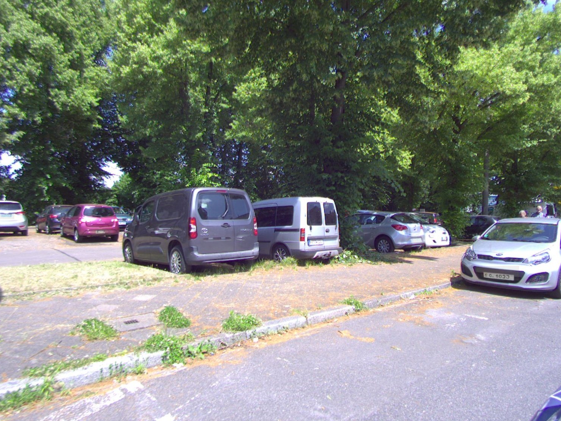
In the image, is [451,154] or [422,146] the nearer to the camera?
[451,154]

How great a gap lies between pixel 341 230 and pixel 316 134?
109 inches

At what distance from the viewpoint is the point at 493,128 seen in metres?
18.1

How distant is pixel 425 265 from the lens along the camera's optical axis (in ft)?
32.7

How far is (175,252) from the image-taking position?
24.7 feet

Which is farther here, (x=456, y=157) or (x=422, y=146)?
(x=422, y=146)

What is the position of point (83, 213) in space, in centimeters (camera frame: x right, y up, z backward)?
(-771, -13, -1429)

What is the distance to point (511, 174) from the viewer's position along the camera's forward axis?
915 inches

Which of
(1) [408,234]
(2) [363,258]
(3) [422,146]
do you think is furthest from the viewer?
(3) [422,146]

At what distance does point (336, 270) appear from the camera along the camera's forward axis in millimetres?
8473

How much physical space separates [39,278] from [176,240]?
2523 millimetres

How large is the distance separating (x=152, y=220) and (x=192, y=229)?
1801mm

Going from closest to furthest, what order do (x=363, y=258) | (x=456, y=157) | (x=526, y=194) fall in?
(x=363, y=258) → (x=456, y=157) → (x=526, y=194)

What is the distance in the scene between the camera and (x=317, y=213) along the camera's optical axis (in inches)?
403

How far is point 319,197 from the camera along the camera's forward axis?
943 centimetres

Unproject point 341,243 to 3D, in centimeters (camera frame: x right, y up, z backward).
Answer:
(178, -93, -1111)

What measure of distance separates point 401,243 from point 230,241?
6.84 metres

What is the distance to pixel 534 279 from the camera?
6965 millimetres

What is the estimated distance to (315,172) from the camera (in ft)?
35.9

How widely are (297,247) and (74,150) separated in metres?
35.2

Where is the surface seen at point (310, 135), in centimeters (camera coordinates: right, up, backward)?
(83, 207, -1074)

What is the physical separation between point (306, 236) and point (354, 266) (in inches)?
57.4

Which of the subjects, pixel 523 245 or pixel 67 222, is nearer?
pixel 523 245
